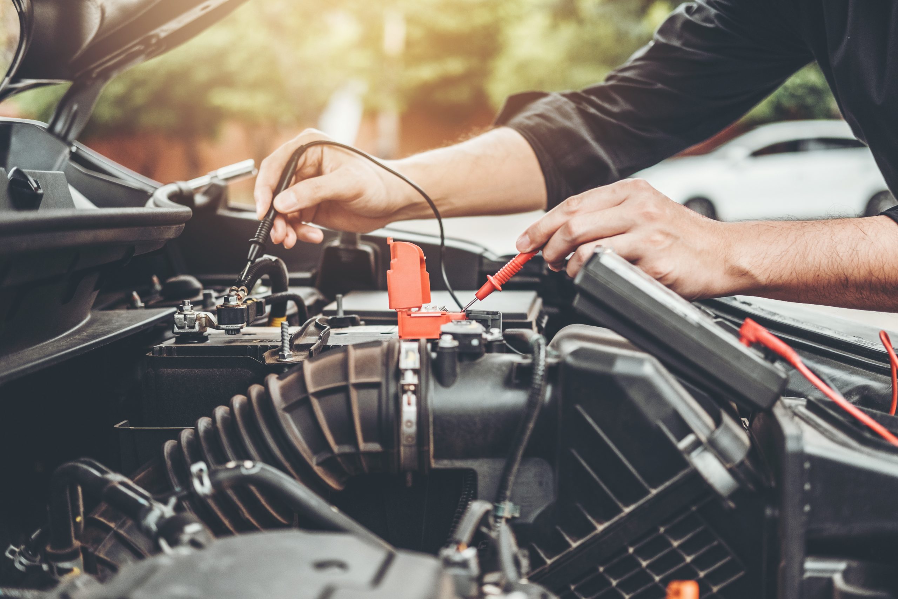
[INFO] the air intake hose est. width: 84 millimetres
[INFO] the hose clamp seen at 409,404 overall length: 85 millimetres
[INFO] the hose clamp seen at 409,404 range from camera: 587 millimetres
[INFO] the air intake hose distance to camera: 592 millimetres
